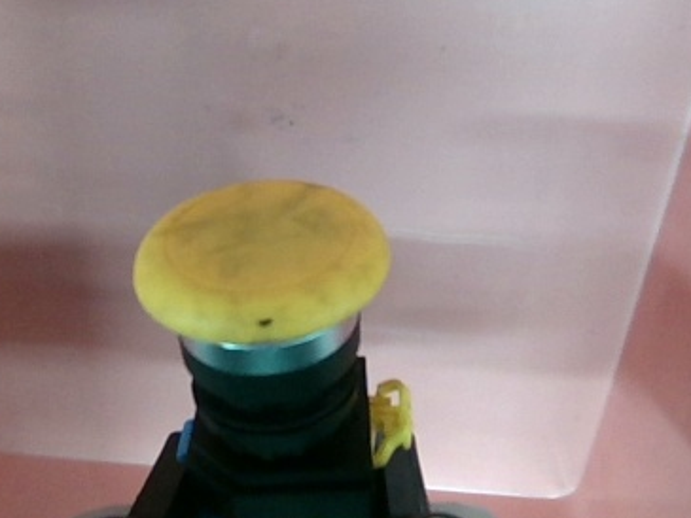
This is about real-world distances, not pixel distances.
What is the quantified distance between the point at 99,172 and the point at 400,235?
8.5 centimetres

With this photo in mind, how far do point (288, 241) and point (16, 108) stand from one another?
0.12 metres

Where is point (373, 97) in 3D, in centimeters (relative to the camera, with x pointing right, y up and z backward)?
(0.7, 4.2, -18.5)

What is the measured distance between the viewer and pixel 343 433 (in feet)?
0.42

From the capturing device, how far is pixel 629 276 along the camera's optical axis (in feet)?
0.69

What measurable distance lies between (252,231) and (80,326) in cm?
13.4

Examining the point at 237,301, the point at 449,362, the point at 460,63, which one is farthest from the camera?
the point at 449,362

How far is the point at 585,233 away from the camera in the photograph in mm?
203

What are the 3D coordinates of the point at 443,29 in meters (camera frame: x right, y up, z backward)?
(0.024, 0.056, -0.176)

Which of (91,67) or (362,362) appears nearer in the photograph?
(362,362)

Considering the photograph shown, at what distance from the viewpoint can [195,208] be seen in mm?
119

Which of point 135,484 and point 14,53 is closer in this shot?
point 14,53

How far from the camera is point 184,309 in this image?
104 millimetres

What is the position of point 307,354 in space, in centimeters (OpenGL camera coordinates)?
(-0.6, -1.4, -11.1)

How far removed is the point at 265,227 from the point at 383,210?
0.09 m

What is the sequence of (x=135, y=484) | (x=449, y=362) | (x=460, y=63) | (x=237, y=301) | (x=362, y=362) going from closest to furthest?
(x=237, y=301) < (x=362, y=362) < (x=460, y=63) < (x=449, y=362) < (x=135, y=484)

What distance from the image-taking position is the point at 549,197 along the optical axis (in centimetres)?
19.8

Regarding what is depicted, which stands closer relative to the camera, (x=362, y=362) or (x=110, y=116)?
(x=362, y=362)

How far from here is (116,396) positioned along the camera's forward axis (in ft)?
0.79

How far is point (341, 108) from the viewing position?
7.38 inches

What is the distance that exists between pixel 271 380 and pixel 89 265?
4.84 inches

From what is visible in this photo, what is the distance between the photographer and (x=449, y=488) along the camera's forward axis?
0.842 ft

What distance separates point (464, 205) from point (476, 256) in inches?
0.66
